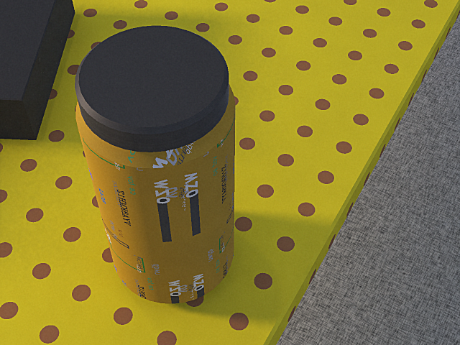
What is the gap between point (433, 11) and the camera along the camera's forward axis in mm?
538

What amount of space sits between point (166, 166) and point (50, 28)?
0.786 feet

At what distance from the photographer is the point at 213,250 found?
350 mm

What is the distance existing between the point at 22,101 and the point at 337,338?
85.4cm

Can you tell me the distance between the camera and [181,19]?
532 mm

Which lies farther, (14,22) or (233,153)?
(14,22)

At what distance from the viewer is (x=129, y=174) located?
0.285 metres

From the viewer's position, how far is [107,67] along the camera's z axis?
0.287 meters

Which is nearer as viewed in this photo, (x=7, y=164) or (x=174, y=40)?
(x=174, y=40)

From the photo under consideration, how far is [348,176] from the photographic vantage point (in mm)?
437

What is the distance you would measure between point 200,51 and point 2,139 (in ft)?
0.710

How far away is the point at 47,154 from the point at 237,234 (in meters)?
0.140

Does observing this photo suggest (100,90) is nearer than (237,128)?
Yes

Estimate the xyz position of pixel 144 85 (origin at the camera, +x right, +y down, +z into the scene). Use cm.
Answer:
(-3.5, -3.6, 28.1)

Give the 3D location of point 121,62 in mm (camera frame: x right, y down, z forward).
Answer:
(-46, -47, 289)

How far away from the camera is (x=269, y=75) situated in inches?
19.44

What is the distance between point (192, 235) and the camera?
1.070 feet
